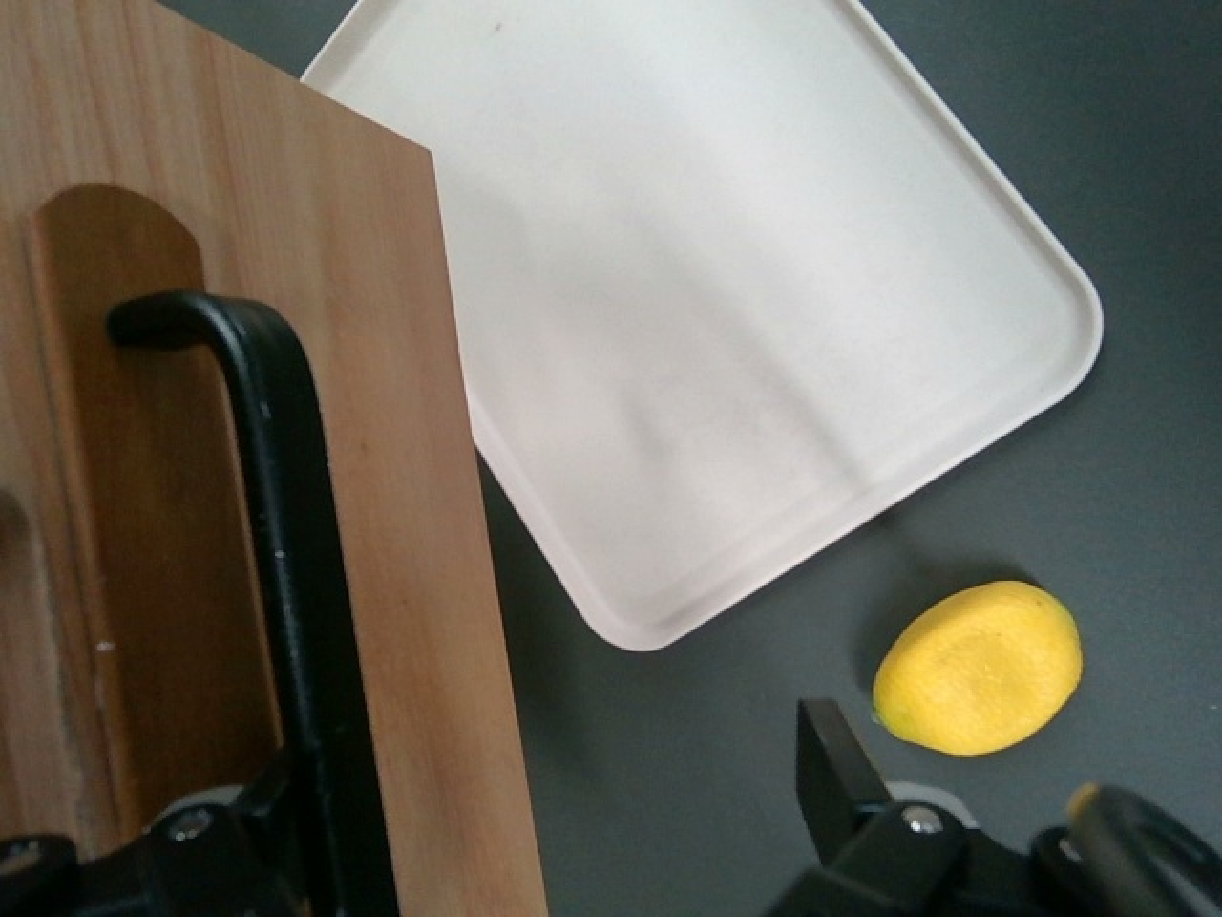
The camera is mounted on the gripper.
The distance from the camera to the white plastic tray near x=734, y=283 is 34.8 centimeters.
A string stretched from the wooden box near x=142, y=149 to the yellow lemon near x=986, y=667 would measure 31.1 centimeters.
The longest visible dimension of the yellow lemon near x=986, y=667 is 8.3 centimeters.
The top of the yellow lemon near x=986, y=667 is 3.8 centimeters above the table.
